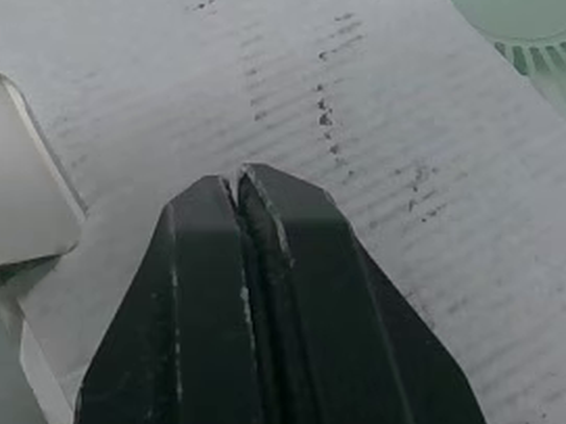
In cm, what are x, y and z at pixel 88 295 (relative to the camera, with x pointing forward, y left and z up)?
(9.4, 2.2, -1.0)

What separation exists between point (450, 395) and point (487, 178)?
5.2 cm

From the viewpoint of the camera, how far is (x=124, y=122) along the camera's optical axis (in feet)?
0.355

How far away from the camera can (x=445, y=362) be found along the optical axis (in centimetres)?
7.3

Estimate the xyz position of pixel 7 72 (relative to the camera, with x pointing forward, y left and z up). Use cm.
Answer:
(10.7, 3.7, 1.9)

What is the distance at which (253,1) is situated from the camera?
0.408ft

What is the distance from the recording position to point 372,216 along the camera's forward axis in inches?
4.31

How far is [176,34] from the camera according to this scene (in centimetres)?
11.8

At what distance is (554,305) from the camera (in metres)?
0.108

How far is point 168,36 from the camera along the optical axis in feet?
0.387

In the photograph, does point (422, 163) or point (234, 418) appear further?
point (422, 163)

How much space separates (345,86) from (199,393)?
0.066 metres

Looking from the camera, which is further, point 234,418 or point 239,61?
point 239,61

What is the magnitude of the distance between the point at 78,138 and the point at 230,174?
0.067ft

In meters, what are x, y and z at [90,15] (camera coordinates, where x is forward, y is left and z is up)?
(0.117, 0.028, 0.029)

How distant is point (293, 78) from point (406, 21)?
0.022m

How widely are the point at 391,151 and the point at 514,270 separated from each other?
0.022 metres

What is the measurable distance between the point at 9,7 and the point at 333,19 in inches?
1.90

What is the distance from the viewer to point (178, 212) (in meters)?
0.087

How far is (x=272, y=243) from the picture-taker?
81mm
